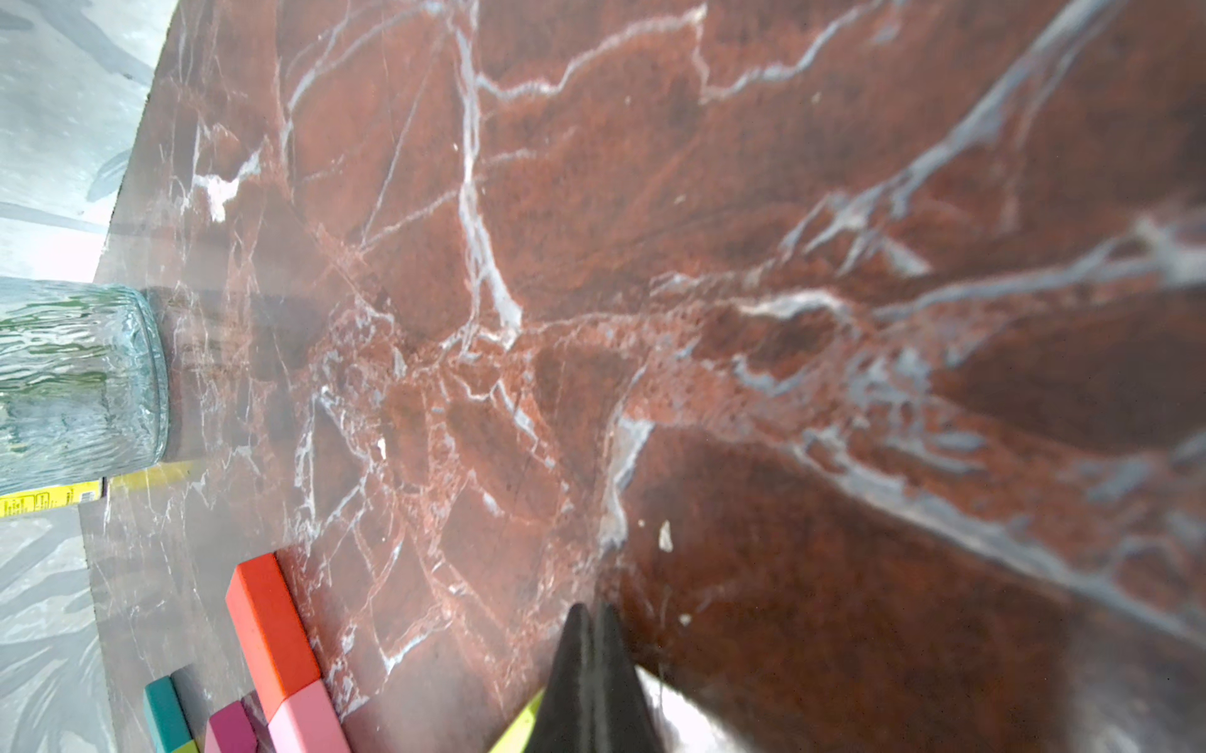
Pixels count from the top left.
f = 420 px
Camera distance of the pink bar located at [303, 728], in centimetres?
16.9 cm
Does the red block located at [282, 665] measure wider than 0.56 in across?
yes
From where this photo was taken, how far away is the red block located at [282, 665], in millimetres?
178 mm
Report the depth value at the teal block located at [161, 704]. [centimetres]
32.8 cm
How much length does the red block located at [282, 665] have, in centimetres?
5.8 cm
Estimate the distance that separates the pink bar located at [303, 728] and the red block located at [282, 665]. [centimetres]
2.5 cm
